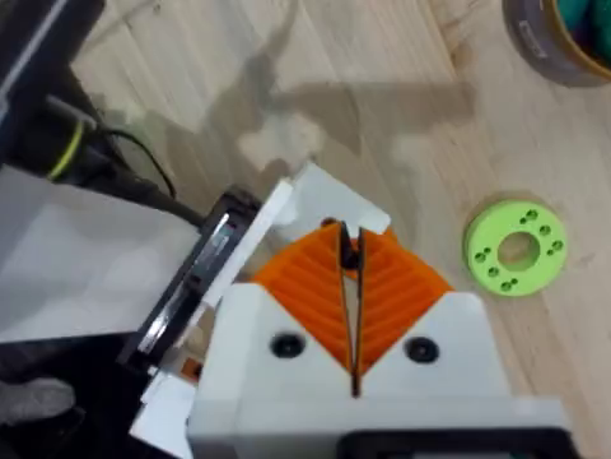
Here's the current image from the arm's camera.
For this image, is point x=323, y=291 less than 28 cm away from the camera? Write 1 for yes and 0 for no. 1
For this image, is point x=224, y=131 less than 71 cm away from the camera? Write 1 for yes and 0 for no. 1
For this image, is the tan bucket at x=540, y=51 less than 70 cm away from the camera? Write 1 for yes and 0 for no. 1
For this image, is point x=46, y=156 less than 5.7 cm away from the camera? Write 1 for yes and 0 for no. 0
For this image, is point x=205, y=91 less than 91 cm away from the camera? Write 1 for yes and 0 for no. 1
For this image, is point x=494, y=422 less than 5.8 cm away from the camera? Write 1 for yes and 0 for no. 0
